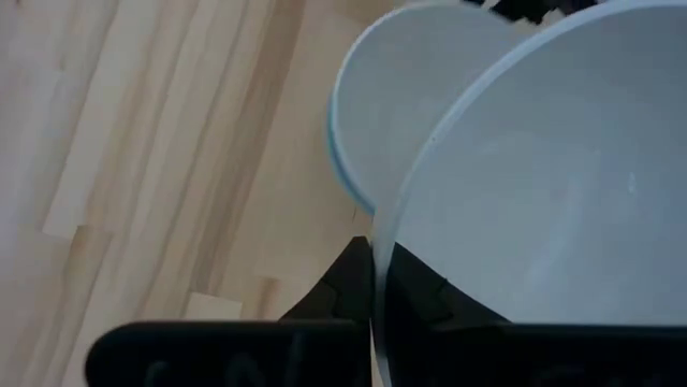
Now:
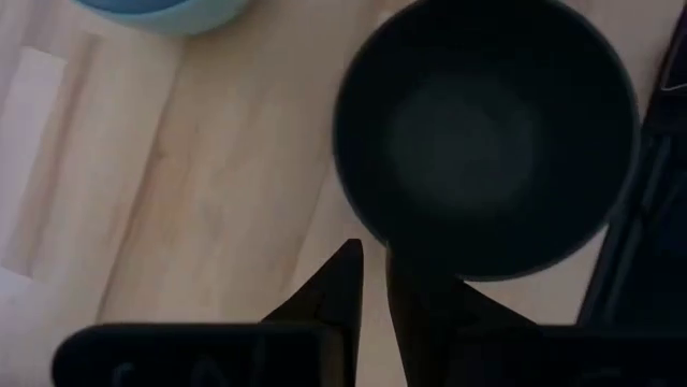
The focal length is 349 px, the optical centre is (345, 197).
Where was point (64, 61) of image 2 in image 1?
[244, 309]
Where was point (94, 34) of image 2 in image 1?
[273, 281]
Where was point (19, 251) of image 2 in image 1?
out of view
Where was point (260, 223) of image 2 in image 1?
out of view
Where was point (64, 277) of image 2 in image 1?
out of view
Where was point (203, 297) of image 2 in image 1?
out of view
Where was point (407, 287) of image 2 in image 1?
on the gripper
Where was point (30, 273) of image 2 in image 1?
out of view
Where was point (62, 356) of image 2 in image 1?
on the gripper
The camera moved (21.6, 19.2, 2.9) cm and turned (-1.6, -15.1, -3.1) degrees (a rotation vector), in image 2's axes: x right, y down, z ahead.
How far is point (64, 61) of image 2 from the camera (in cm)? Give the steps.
Match in image 1: (244, 309)
Lens distortion: small
With the camera's turn undone = (244, 309) rotated by (1.6, 15.1, 3.1) degrees = (334, 291)
Shift in x = 334 - 64 = 270 px
Pixels from centre = 334 - 345 = -11 px
Depth = (focal length * move right - pixels from centre * move ahead) / shift = (349 * 21.6 - (-11) * 2.9) / 270 = (7538.4 - (-31.9)) / 270 = 7570.3 / 270 = 28.0 cm
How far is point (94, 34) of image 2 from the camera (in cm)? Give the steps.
Match in image 1: (273, 281)
Lens distortion: small
With the camera's turn undone = (273, 281) rotated by (1.6, 15.1, 3.1) degrees = (362, 268)
Shift in x = 362 - 94 = 268 px
Pixels from centre = 362 - 345 = 17 px
Depth = (focal length * move right - pixels from centre * move ahead) / shift = (349 * 21.6 - 17 * 2.9) / 268 = (7538.4 - 49.3) / 268 = 7489.1 / 268 = 27.9 cm
